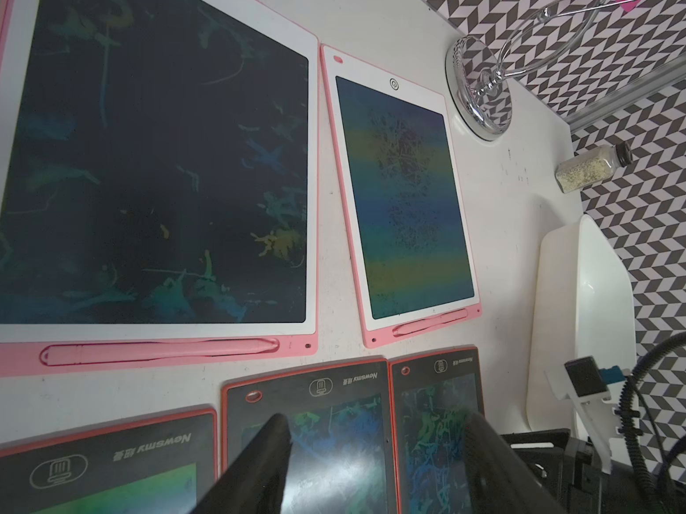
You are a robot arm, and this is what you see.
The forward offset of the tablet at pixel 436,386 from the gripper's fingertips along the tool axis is 17.1cm.
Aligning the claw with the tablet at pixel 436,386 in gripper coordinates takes 8.6cm right and 16.9cm down.
